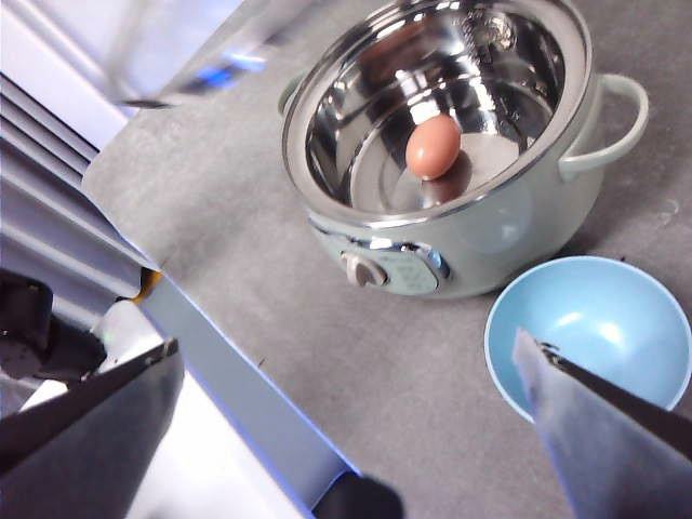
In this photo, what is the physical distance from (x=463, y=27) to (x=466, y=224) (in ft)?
0.641

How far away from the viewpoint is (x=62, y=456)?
0.270 ft

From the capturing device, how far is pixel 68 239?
150.6 cm

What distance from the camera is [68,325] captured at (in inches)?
21.50

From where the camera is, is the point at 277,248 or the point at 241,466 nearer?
the point at 241,466

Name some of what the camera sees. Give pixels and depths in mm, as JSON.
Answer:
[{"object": "egg", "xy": [433, 146], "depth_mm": 405}]

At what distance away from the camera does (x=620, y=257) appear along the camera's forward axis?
15.06 inches

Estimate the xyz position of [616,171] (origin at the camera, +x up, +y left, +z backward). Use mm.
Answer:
(74, -223, -418)

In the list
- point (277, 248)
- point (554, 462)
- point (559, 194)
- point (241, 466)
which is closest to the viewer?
point (554, 462)

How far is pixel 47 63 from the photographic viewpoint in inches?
48.29

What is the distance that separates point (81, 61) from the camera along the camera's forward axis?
4.166ft

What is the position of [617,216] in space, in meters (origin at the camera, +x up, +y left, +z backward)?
(0.034, -0.214, -0.398)

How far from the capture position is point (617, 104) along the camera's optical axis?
44.8cm

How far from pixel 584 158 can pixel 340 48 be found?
239 mm

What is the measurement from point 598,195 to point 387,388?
24.2cm

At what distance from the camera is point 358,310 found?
46.0 cm

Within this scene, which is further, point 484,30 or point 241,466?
point 241,466

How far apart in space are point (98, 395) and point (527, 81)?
39.8 centimetres
